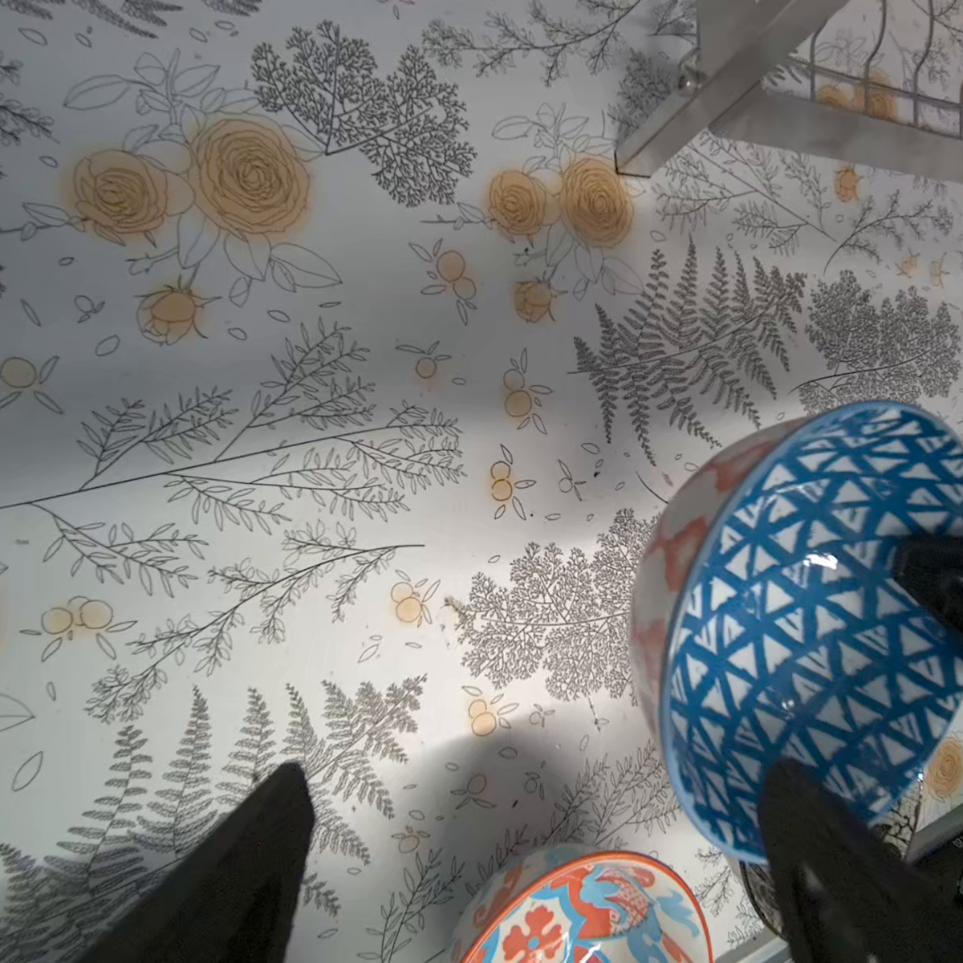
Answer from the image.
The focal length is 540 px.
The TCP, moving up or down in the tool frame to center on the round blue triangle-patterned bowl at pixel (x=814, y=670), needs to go 4.5 centimeters down.
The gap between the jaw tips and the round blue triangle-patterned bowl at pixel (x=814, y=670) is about 12.5 centimeters.
